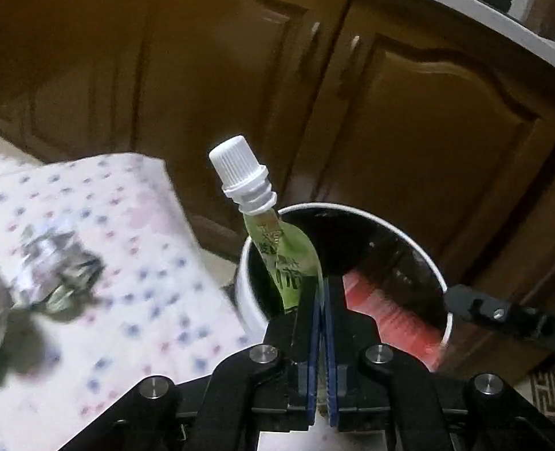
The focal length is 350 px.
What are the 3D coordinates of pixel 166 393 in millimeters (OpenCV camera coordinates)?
(-26, 38, 72)

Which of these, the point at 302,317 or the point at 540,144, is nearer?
the point at 302,317

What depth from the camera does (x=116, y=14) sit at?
2.043 feet

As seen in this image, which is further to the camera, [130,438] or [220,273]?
[220,273]

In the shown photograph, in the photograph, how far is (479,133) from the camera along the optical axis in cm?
55.1

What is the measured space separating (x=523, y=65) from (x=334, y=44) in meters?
0.34

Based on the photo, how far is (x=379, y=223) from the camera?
37.9 cm

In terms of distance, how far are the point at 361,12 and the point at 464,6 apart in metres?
0.17

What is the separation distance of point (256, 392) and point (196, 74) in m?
0.69

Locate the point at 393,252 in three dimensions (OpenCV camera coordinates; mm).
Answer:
(130, 32, 383)

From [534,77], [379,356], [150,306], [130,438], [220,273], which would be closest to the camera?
[130,438]

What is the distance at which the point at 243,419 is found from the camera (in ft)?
0.21

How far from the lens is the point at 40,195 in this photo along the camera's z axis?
0.31 meters

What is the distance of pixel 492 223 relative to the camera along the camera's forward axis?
0.64 m

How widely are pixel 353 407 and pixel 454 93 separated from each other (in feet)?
1.97

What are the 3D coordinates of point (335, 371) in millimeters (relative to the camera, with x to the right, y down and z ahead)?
(13, 36, 81)

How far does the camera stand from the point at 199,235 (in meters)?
0.93

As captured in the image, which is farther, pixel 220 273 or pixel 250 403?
pixel 220 273

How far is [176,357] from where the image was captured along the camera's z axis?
0.785ft

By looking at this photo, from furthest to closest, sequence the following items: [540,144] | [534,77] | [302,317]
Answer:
[540,144] → [534,77] → [302,317]

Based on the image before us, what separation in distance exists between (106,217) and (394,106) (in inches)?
19.66

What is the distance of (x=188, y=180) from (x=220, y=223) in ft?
0.44

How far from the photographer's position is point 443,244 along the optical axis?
71.4cm
